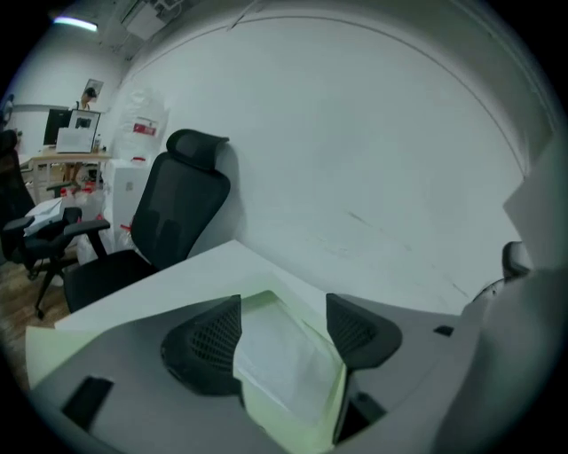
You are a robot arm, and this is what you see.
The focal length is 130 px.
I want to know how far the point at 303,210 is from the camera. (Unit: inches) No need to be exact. Approx. 21 inches.
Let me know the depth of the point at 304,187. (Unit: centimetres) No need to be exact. Approx. 51 centimetres.
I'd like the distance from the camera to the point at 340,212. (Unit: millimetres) Approx. 493 millimetres.
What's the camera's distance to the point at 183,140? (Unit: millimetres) Approx. 493 millimetres.
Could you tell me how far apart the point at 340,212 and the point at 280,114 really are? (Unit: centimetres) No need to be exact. Approx. 48 centimetres.
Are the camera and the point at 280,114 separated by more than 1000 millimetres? No.
